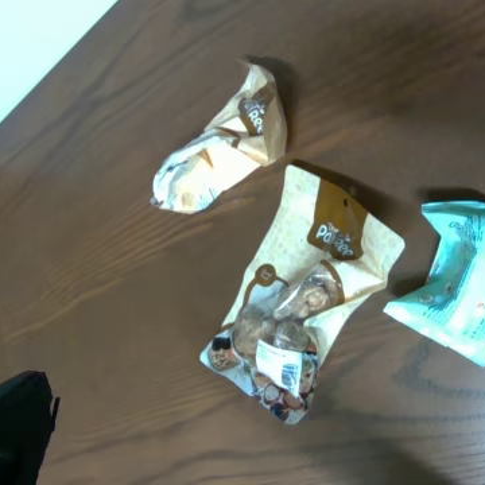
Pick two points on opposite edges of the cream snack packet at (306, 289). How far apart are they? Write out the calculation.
Real size ≈ 20.6 cm
Edges: (256, 398), (350, 196)
Apparent size = √((350 - 256)² + (398 - 196)²) = 223 px
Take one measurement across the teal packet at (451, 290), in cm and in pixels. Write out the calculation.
Real size ≈ 11.2 cm
Edges: (434, 340), (483, 203)
Apparent size = √((483 - 434)² + (340 - 203)²) = 145 px
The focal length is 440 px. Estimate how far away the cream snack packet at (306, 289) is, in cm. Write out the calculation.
Depth = focal length × real size / apparent size = 440 × 20.6 / 223 = 40.6 cm
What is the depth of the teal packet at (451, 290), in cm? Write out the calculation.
Depth = focal length × real size / apparent size = 440 × 11.2 / 145 = 34.0 cm
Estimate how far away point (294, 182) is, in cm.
43.0
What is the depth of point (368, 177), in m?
0.405
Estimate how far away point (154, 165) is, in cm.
54.2
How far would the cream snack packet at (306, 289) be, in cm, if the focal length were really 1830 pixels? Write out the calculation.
Depth = focal length × real size / apparent size = 1830 × 20.6 / 223 = 169.0 cm
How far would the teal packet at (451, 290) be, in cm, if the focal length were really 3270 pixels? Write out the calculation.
Depth = focal length × real size / apparent size = 3270 × 11.2 / 145 = 252.6 cm
